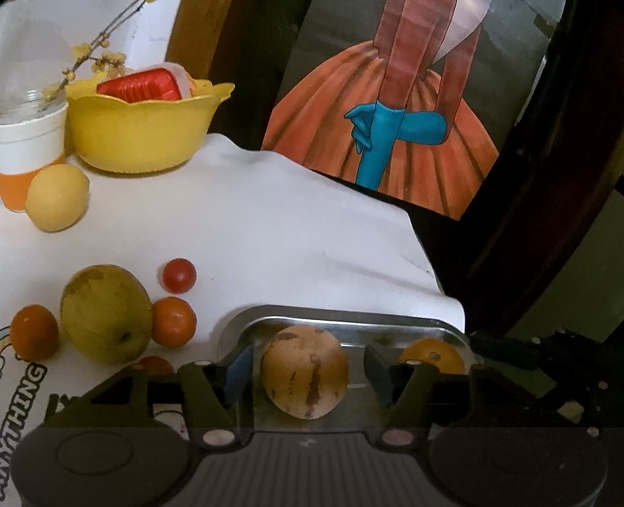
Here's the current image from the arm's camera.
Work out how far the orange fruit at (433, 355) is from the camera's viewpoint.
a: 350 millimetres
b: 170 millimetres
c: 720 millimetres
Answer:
b
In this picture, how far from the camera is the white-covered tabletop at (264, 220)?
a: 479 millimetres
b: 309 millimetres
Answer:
b
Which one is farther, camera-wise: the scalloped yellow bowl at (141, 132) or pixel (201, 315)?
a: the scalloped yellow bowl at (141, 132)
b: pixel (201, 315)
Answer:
a
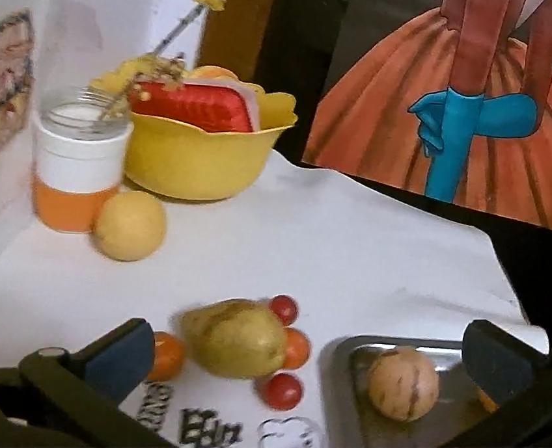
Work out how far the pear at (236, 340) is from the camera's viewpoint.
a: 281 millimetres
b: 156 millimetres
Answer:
a
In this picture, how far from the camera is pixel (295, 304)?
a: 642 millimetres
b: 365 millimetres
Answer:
b
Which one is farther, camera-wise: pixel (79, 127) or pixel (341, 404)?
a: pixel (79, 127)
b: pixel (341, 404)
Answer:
a
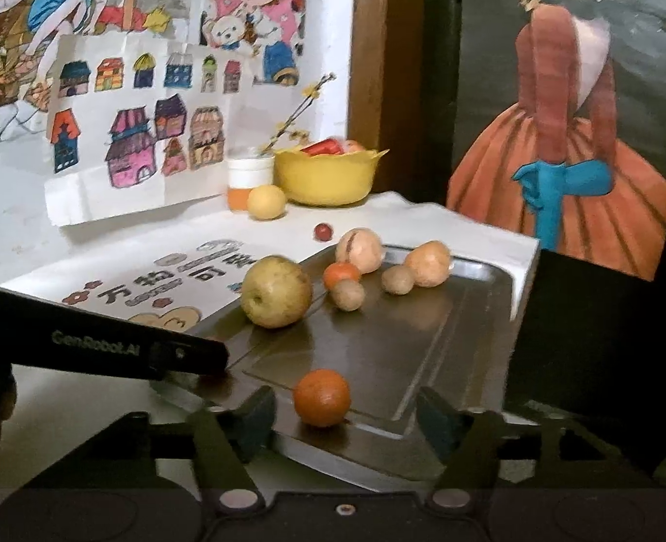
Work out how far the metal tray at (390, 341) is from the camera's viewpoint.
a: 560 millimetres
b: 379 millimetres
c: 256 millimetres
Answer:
c
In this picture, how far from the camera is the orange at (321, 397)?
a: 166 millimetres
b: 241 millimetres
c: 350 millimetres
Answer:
a
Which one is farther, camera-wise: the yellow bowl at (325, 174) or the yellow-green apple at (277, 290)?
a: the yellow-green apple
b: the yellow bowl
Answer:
b
